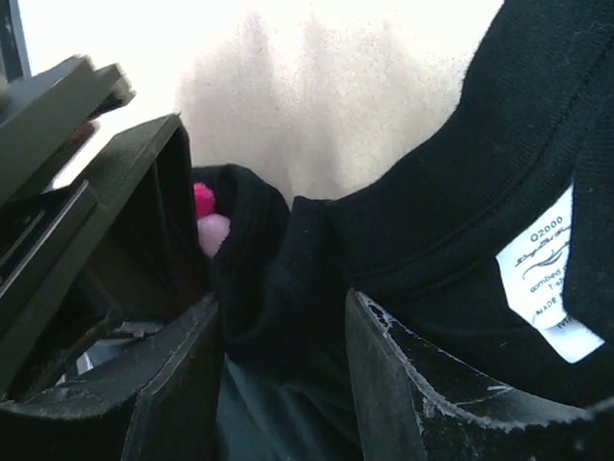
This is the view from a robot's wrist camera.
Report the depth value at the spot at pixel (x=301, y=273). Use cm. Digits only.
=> 13.5
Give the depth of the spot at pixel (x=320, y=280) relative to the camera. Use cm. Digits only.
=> 13.8
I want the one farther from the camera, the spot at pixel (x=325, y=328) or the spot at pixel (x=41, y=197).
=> spot at pixel (x=325, y=328)
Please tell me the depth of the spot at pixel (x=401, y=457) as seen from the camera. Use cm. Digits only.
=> 8.2
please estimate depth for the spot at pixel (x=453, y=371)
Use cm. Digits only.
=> 8.7
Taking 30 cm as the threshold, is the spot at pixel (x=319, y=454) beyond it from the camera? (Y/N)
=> N
